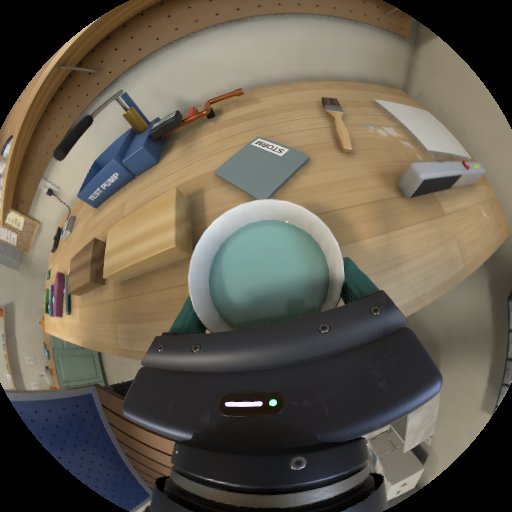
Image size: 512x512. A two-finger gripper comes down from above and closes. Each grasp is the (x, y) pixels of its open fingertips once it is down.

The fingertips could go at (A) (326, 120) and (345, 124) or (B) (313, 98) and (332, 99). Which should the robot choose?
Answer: A

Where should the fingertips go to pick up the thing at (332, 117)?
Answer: [[318, 119], [354, 123]]

